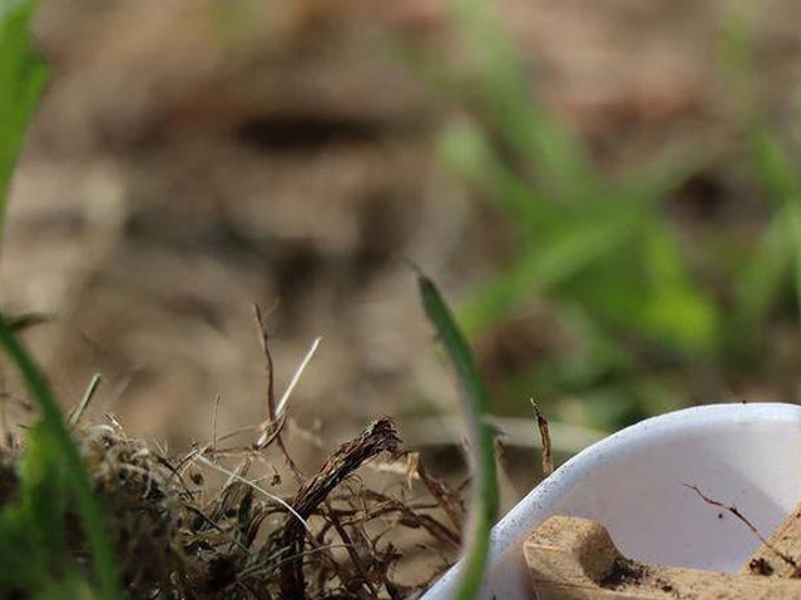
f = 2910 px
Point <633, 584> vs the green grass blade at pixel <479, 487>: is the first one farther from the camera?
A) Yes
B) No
A
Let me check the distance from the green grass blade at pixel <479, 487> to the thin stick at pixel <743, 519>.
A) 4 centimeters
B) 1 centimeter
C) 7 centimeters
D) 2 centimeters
C
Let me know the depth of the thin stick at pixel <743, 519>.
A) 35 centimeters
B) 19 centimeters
A
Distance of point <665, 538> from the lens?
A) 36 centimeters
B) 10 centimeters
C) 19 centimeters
A
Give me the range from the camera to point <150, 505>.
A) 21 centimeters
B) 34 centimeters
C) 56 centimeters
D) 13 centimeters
B
